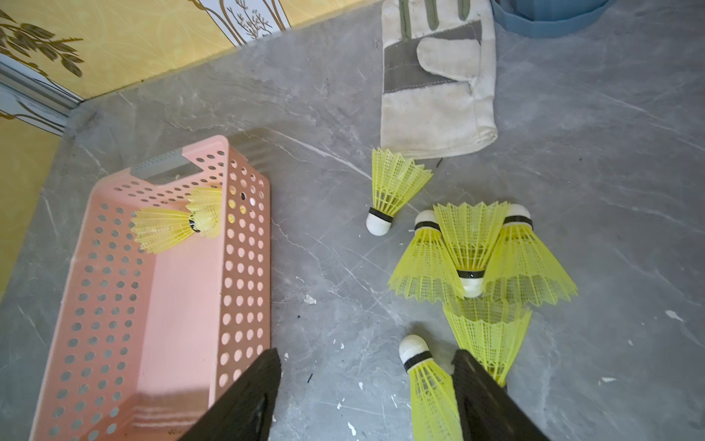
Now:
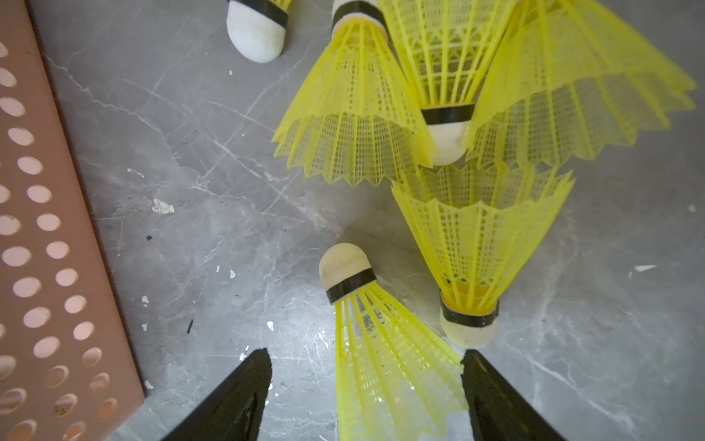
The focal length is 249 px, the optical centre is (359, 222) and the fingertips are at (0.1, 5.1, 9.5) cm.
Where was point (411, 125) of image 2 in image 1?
[452, 277]
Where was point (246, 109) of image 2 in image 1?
[364, 254]
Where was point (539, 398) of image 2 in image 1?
out of view
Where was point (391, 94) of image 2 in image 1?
[442, 263]
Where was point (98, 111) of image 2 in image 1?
[288, 246]
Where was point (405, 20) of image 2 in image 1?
[449, 232]
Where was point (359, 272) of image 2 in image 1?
[423, 351]
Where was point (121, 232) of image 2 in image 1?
[283, 311]
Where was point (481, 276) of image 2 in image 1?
[489, 359]
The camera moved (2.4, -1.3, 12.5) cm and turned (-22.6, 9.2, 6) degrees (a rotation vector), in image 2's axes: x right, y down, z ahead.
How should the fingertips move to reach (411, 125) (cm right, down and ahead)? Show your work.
In image 1: (452, 277)
Lens distortion: small, but non-square pixels can throw off triangulation
Estimated depth ~ 9.6 cm
Right of the camera ~ 2.0 cm
Down from the camera ~ -3.5 cm
Offset = (right, down, depth) - fingertips = (2.0, -3.5, 9.6) - (0.1, 5.1, 9.5) = (1.9, -8.6, 0.1) cm
Is that point where the fingertips would close? no
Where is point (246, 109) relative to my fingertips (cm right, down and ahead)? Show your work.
In image 1: (364, 254)
Lens distortion: small
Corrected for the turn = (364, 254) rotated by (22.6, -9.2, -6) degrees = (321, 155)
Shift in x = 321 - 246 = 75 px
Pixels from centre = 321 - 359 = -38 px
Depth = (focal length * move right - pixels from centre * move ahead) / shift = (249 * 2.4 - (-38) * 12.5) / 75 = (597.6 - (-475)) / 75 = 1072.6 / 75 = 14.3 cm
Right of the camera ~ -6.6 cm
Down from the camera ~ -6.1 cm
Offset = (right, down, depth) - fingertips = (-6.6, -6.1, 14.3) - (0.1, 5.1, 9.5) = (-6.7, -11.2, 4.8) cm
Is that point where the fingertips would close? no
